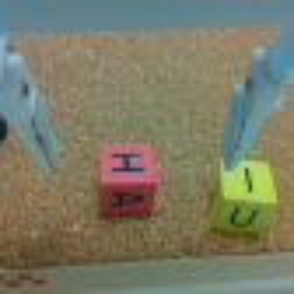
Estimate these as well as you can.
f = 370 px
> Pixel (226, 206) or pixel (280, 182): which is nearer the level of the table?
The one that's lower is pixel (280, 182).
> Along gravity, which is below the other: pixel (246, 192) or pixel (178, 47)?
The one that's lower is pixel (178, 47).
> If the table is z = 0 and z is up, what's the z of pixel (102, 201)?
Measured up from the table, pixel (102, 201) is at 1.5cm.
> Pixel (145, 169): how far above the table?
Relative to the table, the height of pixel (145, 169) is 3.6cm.
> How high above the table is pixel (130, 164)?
Relative to the table, the height of pixel (130, 164) is 3.5cm.
